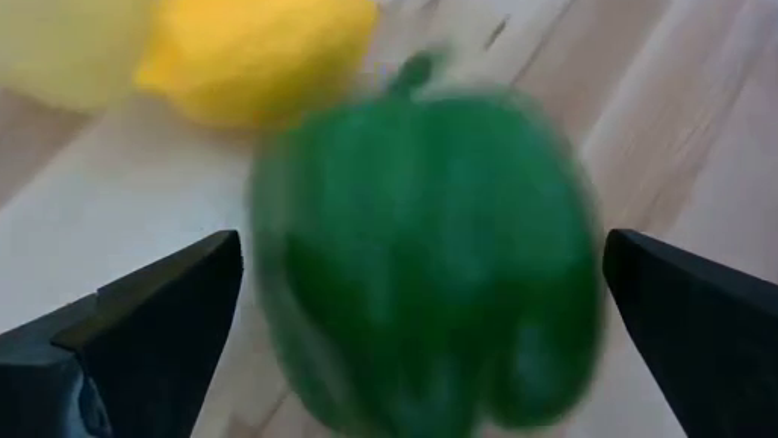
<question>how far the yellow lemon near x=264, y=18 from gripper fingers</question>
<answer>Roughly 2.8 inches.</answer>
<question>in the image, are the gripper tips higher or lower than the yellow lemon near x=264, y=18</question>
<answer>Lower.</answer>
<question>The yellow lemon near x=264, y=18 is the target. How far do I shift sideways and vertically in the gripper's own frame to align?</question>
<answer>Left by 1.5 inches and up by 1.9 inches.</answer>
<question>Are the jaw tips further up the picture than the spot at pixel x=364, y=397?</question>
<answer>Yes.</answer>
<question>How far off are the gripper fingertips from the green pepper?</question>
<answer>Roughly 0.9 inches.</answer>
